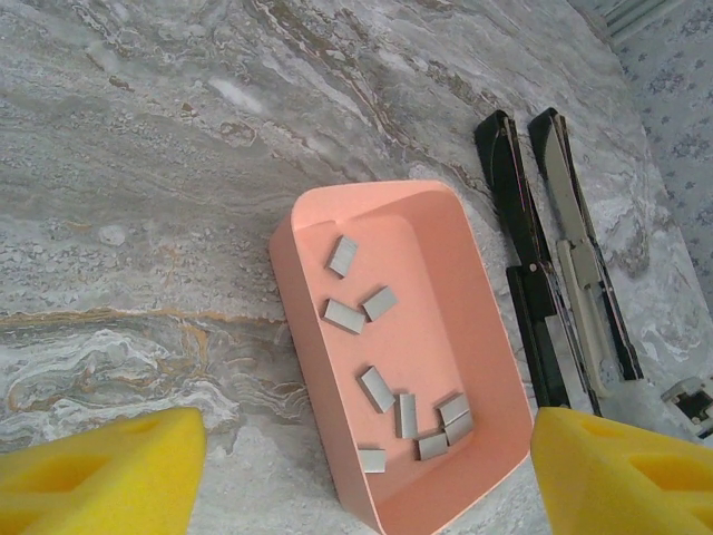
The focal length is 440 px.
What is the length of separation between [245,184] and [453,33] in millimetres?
295

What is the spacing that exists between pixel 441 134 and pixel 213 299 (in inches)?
9.56

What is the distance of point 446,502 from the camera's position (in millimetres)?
233

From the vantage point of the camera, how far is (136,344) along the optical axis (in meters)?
0.197

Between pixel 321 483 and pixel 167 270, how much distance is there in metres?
0.136

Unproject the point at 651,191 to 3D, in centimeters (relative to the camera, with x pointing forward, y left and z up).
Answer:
(62.0, -41.5, 11.0)

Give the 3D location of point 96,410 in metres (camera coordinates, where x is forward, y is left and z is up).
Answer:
(0.182, 0.112, -0.060)

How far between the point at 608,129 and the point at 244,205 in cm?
54.8

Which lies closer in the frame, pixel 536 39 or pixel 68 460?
pixel 68 460

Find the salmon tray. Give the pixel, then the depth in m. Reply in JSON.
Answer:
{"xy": [284, 269], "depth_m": 0.229}

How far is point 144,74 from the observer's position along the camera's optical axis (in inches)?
9.14

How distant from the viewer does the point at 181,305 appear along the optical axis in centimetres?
21.3

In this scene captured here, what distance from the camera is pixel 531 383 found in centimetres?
35.5

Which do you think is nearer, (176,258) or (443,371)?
(176,258)

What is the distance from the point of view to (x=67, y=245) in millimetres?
192

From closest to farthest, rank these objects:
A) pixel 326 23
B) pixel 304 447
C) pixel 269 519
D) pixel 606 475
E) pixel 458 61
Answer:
pixel 606 475 < pixel 269 519 < pixel 304 447 < pixel 326 23 < pixel 458 61

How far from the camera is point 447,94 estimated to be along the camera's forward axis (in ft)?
1.280

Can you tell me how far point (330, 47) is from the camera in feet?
1.048
